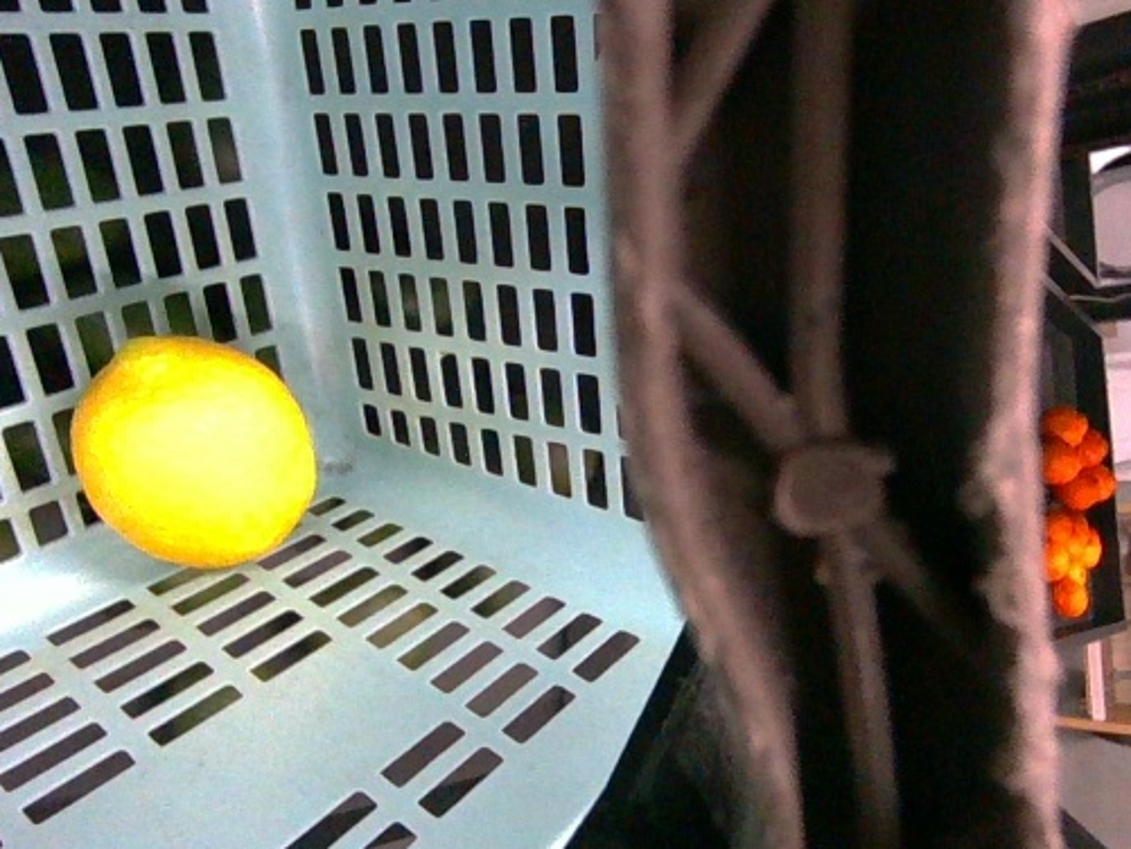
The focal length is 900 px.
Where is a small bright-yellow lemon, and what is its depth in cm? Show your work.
Pixel: (193, 448)
Endpoints: (97, 373), (292, 530)
Span in the image = sqrt((292 - 97)**2 + (530 - 373)**2) = 250 px
Physical span ~ 7.2 cm
Distance = focal length * physical span / span in the image = 900 * 7.2 / 250 = 25.9 cm
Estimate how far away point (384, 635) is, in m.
0.275
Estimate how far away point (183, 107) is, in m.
0.293
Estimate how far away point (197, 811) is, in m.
0.222
